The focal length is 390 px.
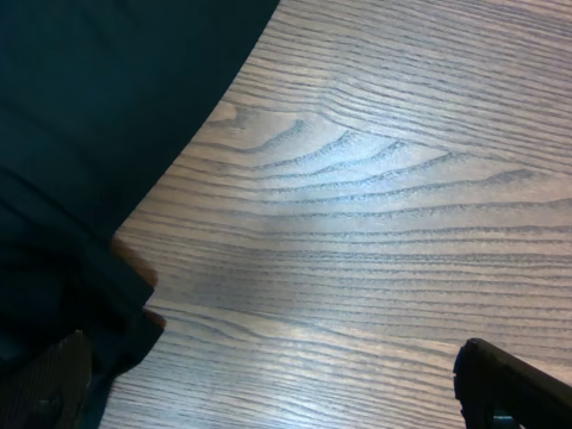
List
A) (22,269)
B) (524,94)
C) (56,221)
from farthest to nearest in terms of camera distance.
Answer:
(524,94), (56,221), (22,269)

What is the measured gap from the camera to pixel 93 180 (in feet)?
0.70

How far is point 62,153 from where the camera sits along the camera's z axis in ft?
0.68

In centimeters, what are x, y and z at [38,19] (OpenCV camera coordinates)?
(-12.8, -10.1, 19.5)

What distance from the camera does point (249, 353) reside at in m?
0.24

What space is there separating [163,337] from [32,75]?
0.17m

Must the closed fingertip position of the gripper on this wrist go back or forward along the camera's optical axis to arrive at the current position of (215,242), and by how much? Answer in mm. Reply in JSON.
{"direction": "forward", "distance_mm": 137}

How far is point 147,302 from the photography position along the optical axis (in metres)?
0.23

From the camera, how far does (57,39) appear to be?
19.9 centimetres

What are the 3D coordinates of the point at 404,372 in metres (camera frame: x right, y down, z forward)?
(0.076, 0.102, 0.250)

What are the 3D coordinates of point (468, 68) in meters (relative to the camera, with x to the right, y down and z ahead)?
(0.109, -0.087, 0.233)

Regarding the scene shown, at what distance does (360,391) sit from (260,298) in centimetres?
9.0

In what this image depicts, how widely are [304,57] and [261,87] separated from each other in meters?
0.03

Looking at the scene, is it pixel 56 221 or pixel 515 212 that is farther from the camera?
pixel 515 212

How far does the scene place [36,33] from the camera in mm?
197

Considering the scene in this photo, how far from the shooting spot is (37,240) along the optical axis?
206mm

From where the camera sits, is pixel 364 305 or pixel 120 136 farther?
pixel 364 305

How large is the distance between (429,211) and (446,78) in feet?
0.26

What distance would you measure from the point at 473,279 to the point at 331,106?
140 millimetres

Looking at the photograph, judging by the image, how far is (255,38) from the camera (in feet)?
0.72

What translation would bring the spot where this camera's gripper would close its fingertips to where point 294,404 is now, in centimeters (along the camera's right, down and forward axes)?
(0.9, 8.8, 15.2)

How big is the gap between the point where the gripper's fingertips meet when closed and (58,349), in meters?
0.05

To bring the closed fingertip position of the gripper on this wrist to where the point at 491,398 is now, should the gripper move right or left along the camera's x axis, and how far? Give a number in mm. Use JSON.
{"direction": "right", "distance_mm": 47}

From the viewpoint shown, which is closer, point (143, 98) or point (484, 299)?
point (143, 98)

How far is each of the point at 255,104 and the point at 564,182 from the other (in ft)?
0.65

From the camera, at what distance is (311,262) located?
23.8cm

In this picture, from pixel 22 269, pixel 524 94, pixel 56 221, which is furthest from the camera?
pixel 524 94
